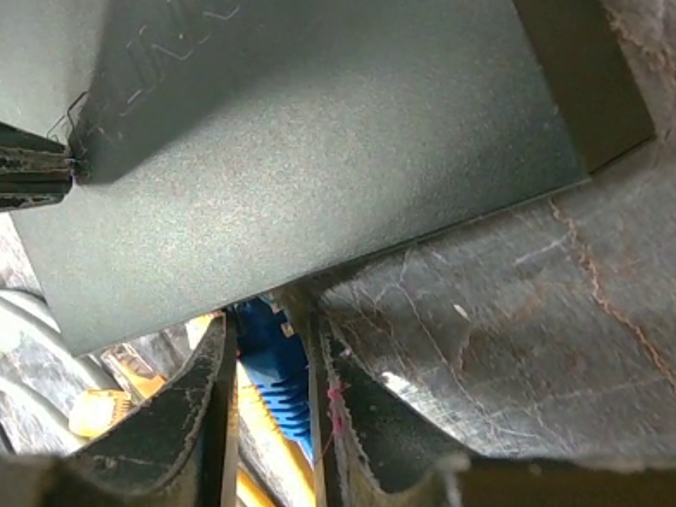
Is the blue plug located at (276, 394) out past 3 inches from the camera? yes
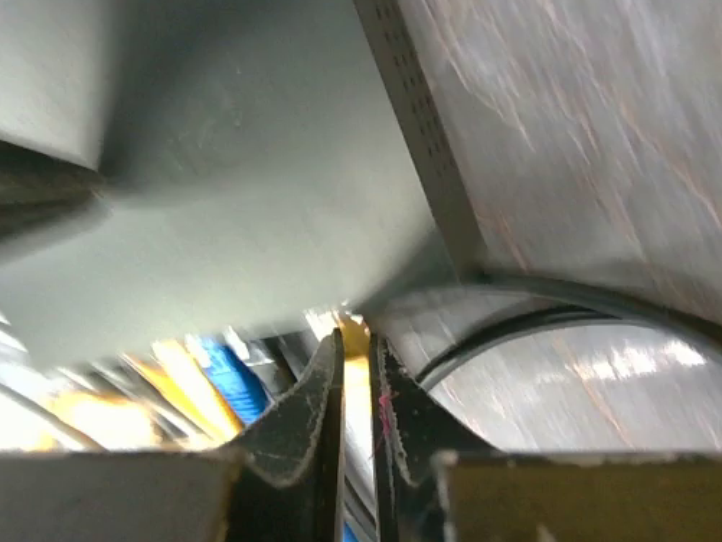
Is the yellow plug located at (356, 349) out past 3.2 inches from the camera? yes
